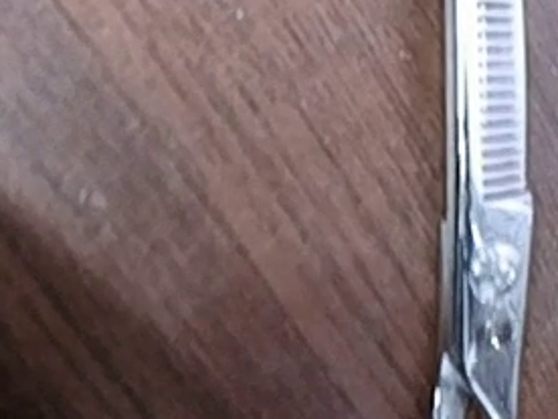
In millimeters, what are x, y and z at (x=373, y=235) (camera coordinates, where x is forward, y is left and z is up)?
(92, -13, -3)

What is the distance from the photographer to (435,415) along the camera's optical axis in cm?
9.9

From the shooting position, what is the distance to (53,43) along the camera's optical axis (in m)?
0.08

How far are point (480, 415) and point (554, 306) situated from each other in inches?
0.82

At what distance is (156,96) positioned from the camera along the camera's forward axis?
3.24 inches

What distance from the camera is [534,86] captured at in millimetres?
94

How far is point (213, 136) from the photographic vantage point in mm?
85

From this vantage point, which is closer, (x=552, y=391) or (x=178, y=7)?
(x=178, y=7)

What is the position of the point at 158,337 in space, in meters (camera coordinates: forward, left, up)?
(0.087, 0.016, -0.016)

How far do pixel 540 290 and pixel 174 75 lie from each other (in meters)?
0.06

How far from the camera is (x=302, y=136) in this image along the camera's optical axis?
0.09 metres

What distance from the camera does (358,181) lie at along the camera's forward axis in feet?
0.30

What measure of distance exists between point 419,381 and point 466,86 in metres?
0.04

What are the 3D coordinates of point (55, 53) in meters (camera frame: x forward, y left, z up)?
(0.078, 0.027, 0.019)

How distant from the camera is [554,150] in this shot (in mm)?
97

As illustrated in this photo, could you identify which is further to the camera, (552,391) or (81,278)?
(552,391)

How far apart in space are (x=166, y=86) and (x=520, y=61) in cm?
4.9

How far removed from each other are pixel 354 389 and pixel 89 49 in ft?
0.19

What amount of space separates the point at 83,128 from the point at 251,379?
4.0cm

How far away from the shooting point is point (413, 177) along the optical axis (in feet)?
0.30
